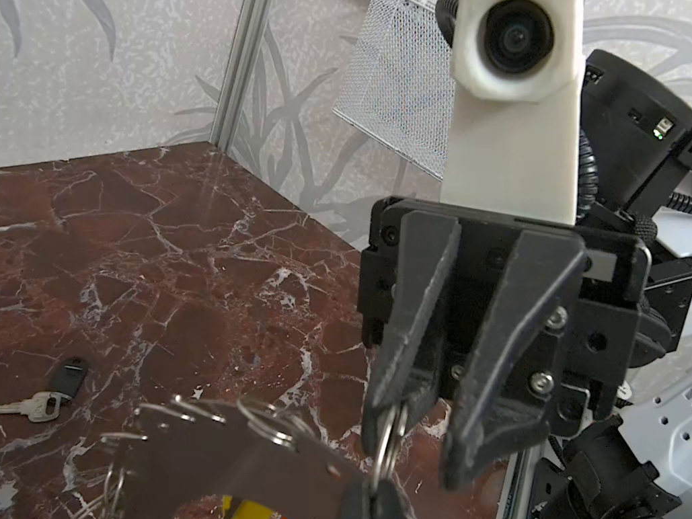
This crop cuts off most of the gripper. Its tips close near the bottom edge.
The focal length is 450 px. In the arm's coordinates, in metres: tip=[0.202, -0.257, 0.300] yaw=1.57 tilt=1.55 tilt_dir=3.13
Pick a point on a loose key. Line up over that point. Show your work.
Loose key: at (21, 405)
Spot straight below the gripper: below the image
Gap right in the image ≈ -0.182 m
Gap up in the image ≈ 0.211 m
Image right, in the arm's axes = (cos(yaw), sin(yaw)) = (cos(1.57), sin(1.57)) = (0.001, 1.000)
Image up, in the arm's axes = (-sin(yaw), cos(yaw)) = (-1.000, 0.001)
Move = gap right * image right + gap up * image up = -0.182 * (0.001, 1.000) + 0.211 * (-1.000, 0.001) = (-0.211, -0.182) m
Target = tip + move = (0.202, -0.257) + (-0.211, -0.182) = (-0.009, -0.439) m
Length of the move = sqrt((-0.211)^2 + (-0.182)^2) = 0.279 m
Already lined up (within 0.02 m)? 0.279 >= 0.02, so no
